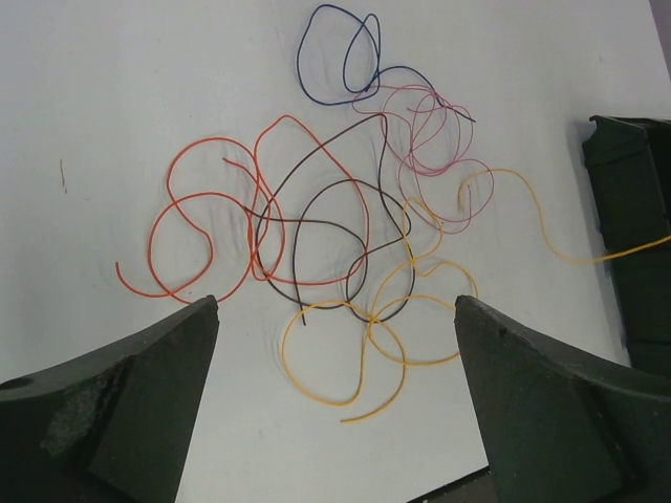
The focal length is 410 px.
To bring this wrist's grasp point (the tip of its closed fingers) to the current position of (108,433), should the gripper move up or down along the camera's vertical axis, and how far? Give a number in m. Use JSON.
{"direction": "down", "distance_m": 0.017}

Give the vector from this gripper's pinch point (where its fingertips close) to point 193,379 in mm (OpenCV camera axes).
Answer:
(-43, 21, -24)

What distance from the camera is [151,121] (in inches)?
12.80

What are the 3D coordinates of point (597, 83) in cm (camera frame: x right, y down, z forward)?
(36.8, -24.5, 57.9)

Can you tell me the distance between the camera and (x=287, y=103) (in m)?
0.377

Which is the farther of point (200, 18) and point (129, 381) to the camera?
point (200, 18)

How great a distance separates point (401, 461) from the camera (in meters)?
0.365

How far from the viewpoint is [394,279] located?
15.44 inches

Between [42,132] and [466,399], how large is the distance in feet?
1.397

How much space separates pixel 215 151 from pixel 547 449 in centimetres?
32.3

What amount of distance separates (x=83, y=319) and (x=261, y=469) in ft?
0.569

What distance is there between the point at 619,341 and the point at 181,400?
0.559m

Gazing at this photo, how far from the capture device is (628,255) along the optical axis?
495mm

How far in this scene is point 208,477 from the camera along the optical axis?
300 mm

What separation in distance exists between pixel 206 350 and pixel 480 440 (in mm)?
357

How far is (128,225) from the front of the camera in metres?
0.306

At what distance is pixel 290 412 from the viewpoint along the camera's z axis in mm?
332

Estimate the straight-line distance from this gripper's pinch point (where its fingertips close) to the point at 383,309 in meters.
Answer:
0.238

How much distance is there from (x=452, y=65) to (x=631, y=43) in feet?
1.253

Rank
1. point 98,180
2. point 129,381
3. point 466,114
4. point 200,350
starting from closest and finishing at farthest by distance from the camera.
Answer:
point 129,381, point 200,350, point 98,180, point 466,114

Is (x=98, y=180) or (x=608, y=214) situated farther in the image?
(x=608, y=214)

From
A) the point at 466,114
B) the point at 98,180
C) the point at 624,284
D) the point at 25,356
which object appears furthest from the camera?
the point at 624,284

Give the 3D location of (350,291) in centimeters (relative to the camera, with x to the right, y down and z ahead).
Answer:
(1.0, 3.3, 37.1)

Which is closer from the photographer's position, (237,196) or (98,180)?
(98,180)

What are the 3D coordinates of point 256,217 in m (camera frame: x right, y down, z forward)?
(-0.070, -0.032, 0.347)

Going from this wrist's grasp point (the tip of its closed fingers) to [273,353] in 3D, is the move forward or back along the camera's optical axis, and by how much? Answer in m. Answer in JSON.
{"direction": "forward", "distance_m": 0.185}

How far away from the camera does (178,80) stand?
33.9 centimetres
